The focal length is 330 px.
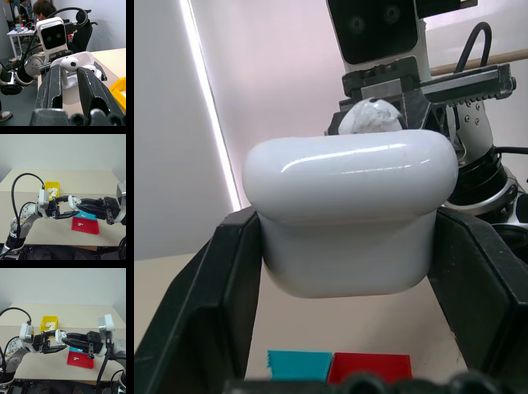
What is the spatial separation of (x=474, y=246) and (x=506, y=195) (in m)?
0.254

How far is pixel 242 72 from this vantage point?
0.985 meters

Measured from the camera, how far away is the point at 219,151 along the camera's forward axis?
1.013 metres

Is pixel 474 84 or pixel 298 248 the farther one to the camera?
pixel 474 84

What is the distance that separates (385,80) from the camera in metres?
0.153

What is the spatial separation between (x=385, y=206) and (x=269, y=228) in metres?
0.033

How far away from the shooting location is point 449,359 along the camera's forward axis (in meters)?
0.315

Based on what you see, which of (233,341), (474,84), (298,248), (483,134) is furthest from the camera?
(483,134)

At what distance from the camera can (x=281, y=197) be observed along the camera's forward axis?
0.246 feet

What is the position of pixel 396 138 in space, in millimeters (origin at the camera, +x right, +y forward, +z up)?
(15, 77, 14)

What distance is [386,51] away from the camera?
16.3 cm

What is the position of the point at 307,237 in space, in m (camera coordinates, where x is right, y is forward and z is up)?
(-0.006, 0.088, -0.011)

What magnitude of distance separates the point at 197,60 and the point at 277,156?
40.33 inches

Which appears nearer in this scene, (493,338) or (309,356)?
(493,338)

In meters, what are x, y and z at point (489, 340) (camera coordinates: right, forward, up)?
(0.032, 0.066, -0.029)

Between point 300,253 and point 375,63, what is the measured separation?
119 millimetres

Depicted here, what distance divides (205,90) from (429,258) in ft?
3.346

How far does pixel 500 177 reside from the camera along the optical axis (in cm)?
29.4

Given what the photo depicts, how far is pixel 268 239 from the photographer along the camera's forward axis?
0.297ft

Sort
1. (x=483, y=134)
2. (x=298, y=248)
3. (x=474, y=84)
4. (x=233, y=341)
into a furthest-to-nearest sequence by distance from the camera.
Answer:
(x=483, y=134)
(x=474, y=84)
(x=298, y=248)
(x=233, y=341)

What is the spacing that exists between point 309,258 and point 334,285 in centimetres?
1.1

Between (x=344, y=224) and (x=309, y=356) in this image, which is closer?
(x=344, y=224)

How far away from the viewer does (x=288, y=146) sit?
79mm
